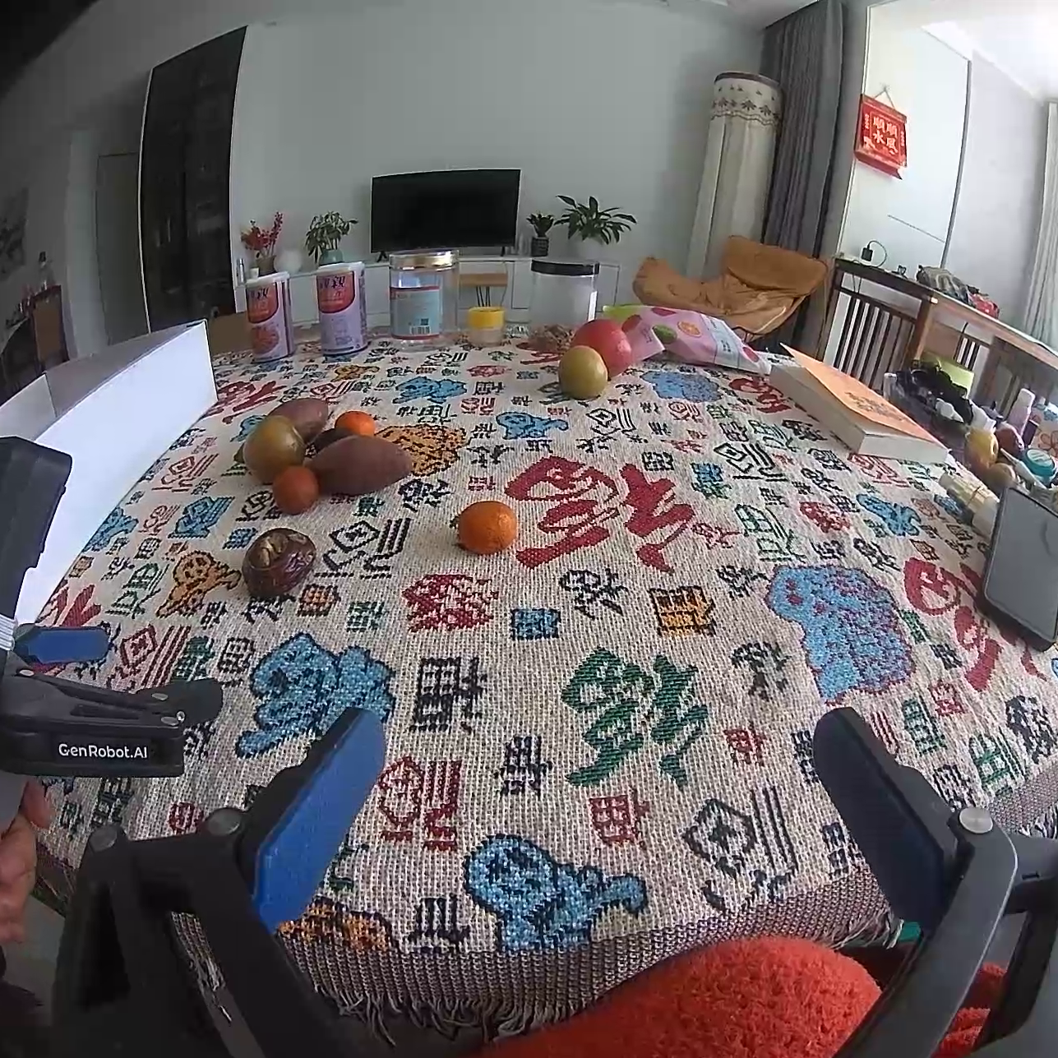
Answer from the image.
Please work out how wide the green fruit is. (Unit: centimeters) 4.7 cm
Now determine: the green fruit or the mangosteen, which is farther from the camera? the green fruit
Guess how far the phone is from the lens. (Unit: centimeters) 28.8 cm
depth of the book
(Unit: centimeters) 44.8 cm
